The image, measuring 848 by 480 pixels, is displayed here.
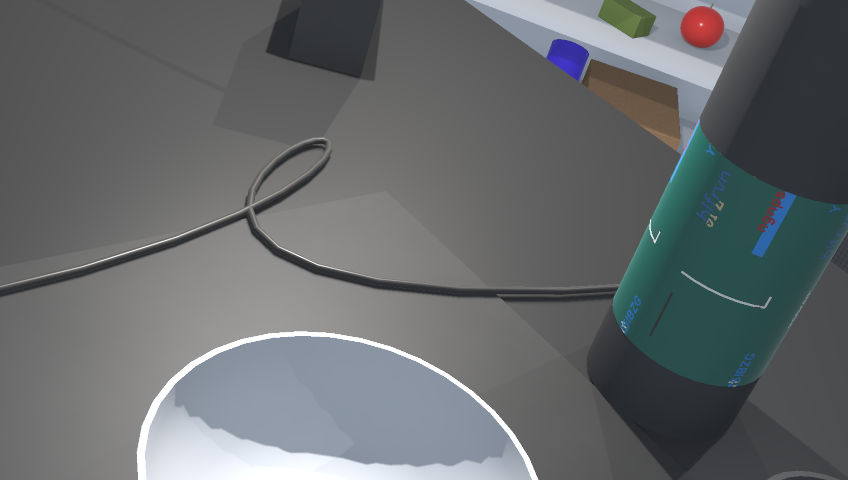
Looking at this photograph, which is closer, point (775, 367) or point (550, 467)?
point (550, 467)

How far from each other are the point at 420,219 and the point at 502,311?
0.09 meters

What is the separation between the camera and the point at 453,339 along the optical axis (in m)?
0.60

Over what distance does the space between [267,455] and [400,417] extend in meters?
0.06

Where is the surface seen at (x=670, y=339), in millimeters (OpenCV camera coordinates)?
(124, 50, 558)

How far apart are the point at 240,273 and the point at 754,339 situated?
0.27 meters

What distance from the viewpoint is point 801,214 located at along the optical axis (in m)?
0.51

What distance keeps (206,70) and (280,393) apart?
13.57 inches

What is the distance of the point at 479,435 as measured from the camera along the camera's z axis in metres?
0.50

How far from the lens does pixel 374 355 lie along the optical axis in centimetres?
51.1

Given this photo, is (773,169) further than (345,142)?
No

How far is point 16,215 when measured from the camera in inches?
23.10

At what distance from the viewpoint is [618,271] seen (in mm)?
711

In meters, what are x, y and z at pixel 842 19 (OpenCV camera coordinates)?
(0.175, -0.092, 0.463)

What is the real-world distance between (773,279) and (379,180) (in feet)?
0.92

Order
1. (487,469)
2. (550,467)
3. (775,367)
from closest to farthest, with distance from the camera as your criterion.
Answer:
(487,469)
(550,467)
(775,367)

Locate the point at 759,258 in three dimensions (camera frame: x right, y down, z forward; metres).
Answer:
(0.158, 0.009, 0.522)

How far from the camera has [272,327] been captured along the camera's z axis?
0.57 m

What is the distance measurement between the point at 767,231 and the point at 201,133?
363 millimetres

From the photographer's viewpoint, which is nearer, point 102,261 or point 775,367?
point 102,261

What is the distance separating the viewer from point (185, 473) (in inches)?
17.84

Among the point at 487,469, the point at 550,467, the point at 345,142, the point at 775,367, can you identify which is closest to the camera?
the point at 487,469

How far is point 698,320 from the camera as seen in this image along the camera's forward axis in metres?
0.55
